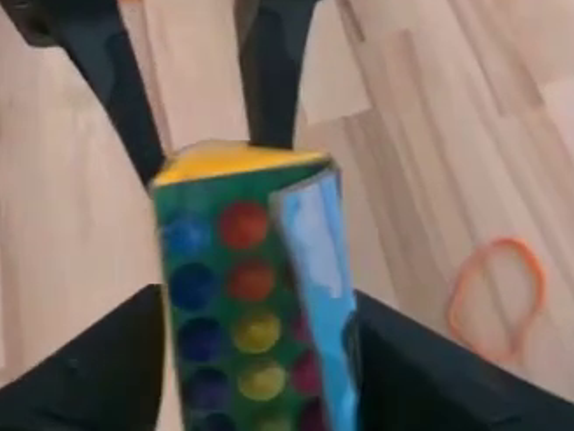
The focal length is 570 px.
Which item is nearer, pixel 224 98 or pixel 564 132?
pixel 564 132

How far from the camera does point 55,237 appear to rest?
1.237 ft

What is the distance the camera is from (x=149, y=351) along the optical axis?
8.6 centimetres

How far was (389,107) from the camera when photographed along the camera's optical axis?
378 mm

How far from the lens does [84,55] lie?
0.135 metres

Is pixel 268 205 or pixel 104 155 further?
pixel 104 155

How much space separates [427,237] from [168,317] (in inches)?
11.17

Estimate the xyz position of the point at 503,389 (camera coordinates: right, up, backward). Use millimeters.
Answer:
(25, -20, -69)

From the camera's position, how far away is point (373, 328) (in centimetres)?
8.9

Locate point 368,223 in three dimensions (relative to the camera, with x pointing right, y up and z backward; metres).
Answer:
(0.048, -0.005, -0.354)

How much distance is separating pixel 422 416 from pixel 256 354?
0.075 ft

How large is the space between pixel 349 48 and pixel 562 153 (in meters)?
0.147

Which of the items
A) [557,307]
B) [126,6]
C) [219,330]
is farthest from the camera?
[126,6]

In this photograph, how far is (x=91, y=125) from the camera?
0.404 metres

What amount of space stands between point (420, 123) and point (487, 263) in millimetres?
96

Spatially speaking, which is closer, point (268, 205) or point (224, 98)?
point (268, 205)

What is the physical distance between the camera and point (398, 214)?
1.161 ft

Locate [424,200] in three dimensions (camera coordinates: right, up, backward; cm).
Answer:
(8.1, 0.9, -35.5)

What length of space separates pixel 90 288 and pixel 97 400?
12.63 inches

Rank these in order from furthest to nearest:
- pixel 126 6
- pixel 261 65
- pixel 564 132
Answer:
pixel 126 6 > pixel 564 132 > pixel 261 65

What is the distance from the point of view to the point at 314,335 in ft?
0.269

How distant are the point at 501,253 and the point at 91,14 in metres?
0.274

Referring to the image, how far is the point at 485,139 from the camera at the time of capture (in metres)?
0.363
